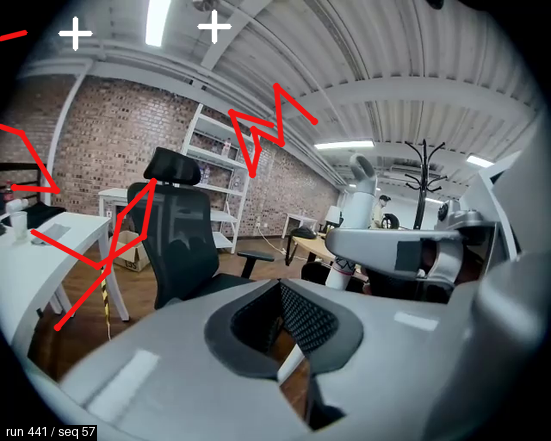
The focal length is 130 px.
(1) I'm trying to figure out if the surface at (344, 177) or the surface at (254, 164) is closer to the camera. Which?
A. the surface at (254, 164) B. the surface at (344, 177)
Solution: A
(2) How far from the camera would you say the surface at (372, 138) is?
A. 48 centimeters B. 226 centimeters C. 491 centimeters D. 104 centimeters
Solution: B
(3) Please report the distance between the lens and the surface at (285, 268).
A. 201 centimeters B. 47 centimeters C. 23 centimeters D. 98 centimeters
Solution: A
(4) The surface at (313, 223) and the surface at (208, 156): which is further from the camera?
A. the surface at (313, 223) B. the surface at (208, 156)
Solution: A
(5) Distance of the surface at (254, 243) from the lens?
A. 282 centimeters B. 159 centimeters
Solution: A
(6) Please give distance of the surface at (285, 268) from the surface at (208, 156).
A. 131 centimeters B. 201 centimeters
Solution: B
